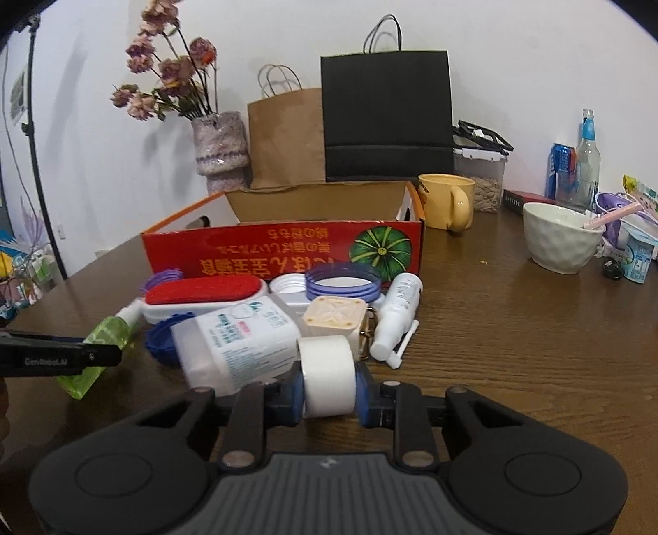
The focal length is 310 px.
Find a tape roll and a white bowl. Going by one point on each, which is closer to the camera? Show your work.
Tape roll: at (327, 361), depth ~ 13.2 cm
White bowl: at (558, 244), depth ~ 28.3 cm
Depths: 13.2 < 28.3
Closer to the camera: tape roll
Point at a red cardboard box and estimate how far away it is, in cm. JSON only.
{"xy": [266, 235], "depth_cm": 30.1}
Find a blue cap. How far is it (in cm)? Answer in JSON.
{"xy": [161, 344], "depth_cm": 21.7}
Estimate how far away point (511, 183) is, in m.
0.582
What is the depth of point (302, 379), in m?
0.124
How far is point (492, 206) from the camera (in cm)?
53.6
